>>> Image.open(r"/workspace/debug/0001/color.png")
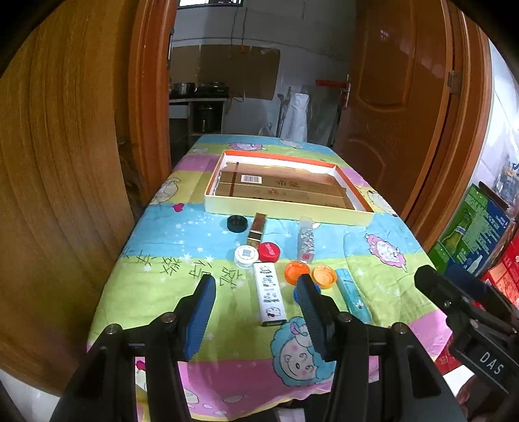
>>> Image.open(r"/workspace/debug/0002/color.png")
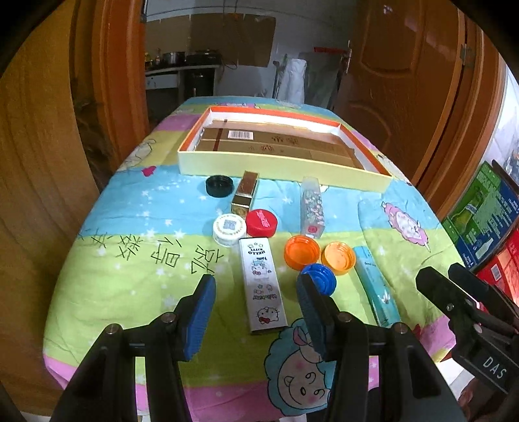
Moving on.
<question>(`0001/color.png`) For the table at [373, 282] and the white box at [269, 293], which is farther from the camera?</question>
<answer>The table is the farther one.</answer>
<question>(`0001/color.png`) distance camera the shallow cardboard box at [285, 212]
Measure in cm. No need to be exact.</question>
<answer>I'd say 32 cm.</answer>
